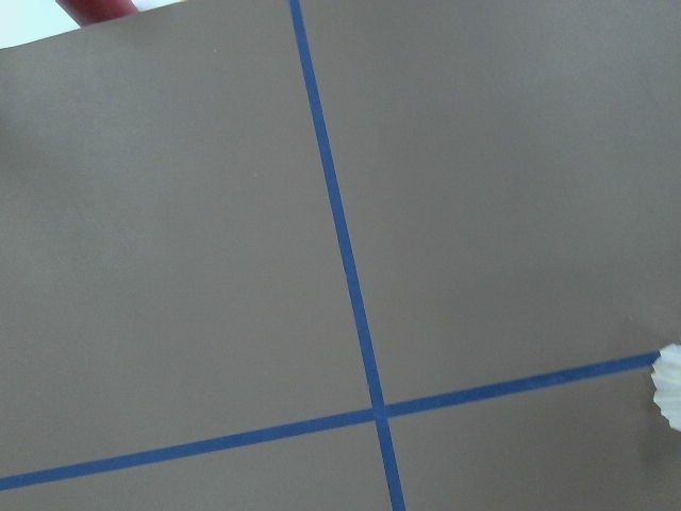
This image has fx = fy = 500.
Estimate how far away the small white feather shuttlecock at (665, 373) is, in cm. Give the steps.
True size: about 5.4 cm
Opposite edges: (665, 347), (665, 417)
Apparent size = 417 - 347 = 70 px
Distance = focal length * true size / apparent size = 500 * 5.4 / 70 = 38.6 cm
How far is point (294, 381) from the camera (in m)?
0.42
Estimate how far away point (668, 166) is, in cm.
42.0
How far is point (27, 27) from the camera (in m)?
0.53
